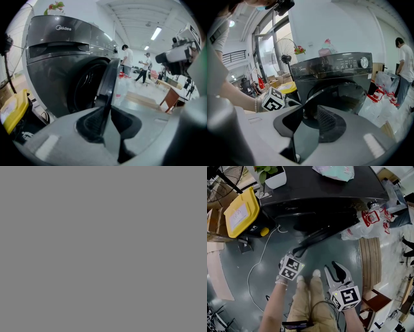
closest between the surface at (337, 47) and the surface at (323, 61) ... surface at (323, 61)
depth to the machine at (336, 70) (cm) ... 25.4
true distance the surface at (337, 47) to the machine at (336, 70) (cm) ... 83.2
